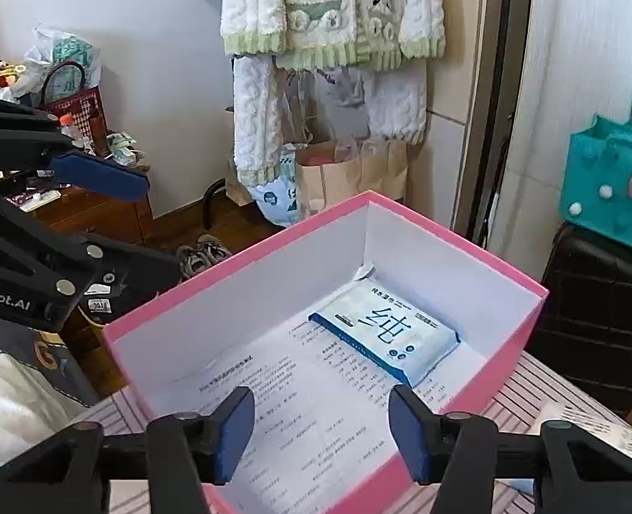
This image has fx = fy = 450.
Order the point at (x=206, y=134) and the point at (x=362, y=376) by distance to the camera: which is closest?
the point at (x=362, y=376)
What's the distance to the point at (x=370, y=233) from the camera position? Use cm.
roughly 47.6 cm
Depth check: which is nearer the camera, the point at (x=240, y=117) or the point at (x=378, y=185)?
the point at (x=240, y=117)
Say how much deeper the point at (x=62, y=67) sits than the point at (x=424, y=450). Use cm.
roughly 96.2 cm
Tell me the distance between the point at (x=362, y=376) and the point at (x=62, y=67). Use cm.
roughly 118.0 cm
